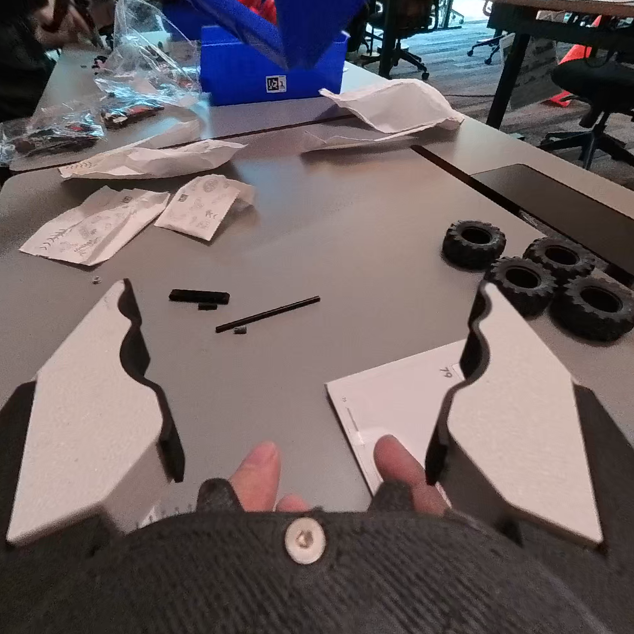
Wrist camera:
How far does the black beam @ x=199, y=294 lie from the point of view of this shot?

I'd estimate 31.0 cm.

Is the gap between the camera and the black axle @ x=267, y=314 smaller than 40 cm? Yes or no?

yes

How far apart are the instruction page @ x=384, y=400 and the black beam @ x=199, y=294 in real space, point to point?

Close to 18.3 cm.

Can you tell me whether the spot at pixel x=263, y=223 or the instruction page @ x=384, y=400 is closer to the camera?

The instruction page @ x=384, y=400 is closest.

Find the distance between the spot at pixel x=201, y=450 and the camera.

Its depth is about 22.6 cm.

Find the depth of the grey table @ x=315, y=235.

Around 38.3 cm.

